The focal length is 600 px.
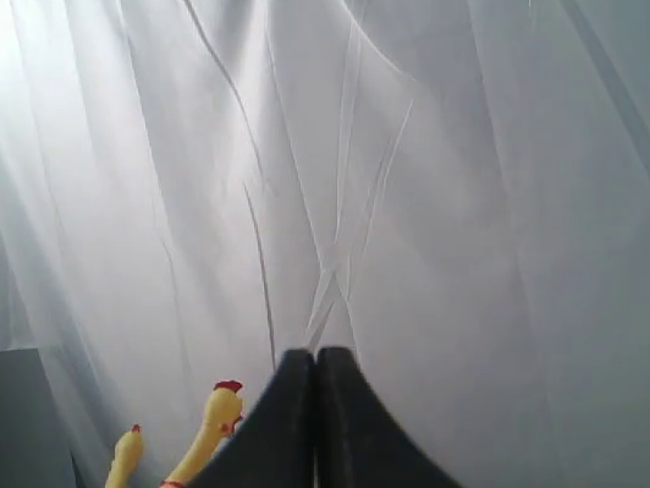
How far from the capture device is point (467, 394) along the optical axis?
836 millimetres

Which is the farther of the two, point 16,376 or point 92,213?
point 16,376

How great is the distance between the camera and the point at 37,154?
3.427 feet

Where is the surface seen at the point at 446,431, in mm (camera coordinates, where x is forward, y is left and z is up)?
(851, -169, -260)

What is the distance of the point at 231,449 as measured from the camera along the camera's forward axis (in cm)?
8.1

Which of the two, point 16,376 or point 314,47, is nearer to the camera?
point 314,47

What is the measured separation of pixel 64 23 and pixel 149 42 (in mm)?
176

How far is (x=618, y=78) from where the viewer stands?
72.7cm

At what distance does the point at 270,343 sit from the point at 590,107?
0.55 meters

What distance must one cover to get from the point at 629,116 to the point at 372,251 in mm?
361

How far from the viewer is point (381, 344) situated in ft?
2.84

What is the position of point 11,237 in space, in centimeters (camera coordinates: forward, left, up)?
(110.5, 57.5, 1.1)

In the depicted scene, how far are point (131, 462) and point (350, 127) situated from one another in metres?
0.56

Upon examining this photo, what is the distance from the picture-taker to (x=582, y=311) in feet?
2.55

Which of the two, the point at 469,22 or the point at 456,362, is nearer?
the point at 469,22

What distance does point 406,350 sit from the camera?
0.85 m

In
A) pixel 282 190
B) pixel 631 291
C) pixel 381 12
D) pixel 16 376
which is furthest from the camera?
pixel 16 376

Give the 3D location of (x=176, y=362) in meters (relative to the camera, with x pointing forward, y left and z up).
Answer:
(0.981, 0.241, -0.192)

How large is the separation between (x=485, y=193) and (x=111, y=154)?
601 mm

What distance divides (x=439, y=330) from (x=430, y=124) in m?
0.28

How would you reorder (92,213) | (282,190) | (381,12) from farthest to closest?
(92,213), (282,190), (381,12)

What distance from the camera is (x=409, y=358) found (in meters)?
0.85

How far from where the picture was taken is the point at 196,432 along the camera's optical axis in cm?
98.6
